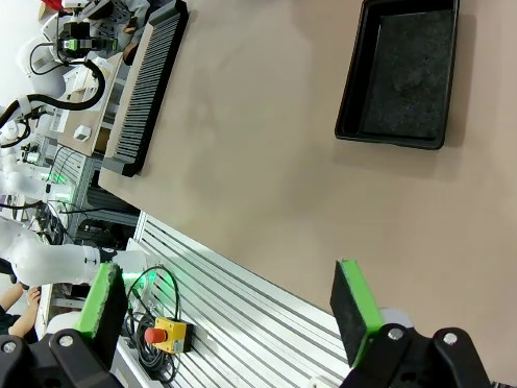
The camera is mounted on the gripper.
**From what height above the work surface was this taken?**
36.8 cm

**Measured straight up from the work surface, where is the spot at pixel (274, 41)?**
0.0 cm

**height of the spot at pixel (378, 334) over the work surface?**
27.0 cm

